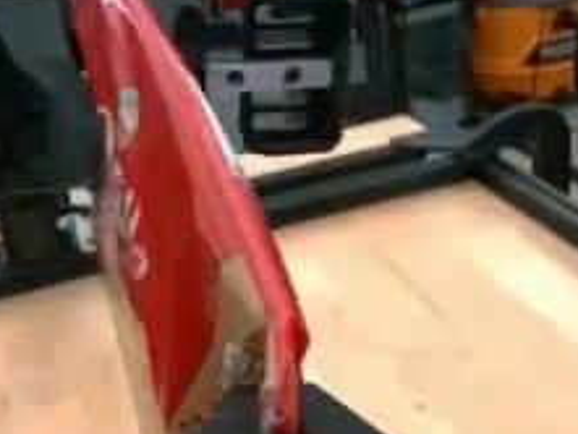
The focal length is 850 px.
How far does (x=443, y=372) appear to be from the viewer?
1.608 feet

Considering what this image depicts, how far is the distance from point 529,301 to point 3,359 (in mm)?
347

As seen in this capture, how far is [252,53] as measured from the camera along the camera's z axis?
30.3 cm

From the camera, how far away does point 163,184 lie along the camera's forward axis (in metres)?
0.125

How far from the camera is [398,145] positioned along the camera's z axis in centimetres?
75.6

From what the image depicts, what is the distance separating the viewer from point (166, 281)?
4.99 inches

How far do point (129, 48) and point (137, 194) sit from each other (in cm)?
2.3

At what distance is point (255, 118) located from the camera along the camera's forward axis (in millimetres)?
311

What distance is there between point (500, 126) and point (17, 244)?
39.9cm

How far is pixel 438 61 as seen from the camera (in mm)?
3138

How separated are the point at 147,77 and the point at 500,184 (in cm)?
59.0

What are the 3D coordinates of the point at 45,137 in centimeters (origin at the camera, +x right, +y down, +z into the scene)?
(-7.3, -2.4, 24.9)

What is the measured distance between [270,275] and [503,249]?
0.528 m

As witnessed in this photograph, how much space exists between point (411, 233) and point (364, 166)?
0.110m

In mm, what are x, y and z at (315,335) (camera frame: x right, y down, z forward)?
(15, 76, 543)

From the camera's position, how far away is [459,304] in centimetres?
55.5

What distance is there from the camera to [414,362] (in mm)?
504

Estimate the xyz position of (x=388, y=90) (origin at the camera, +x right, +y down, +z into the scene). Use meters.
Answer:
(0.334, -0.437, 3.048)
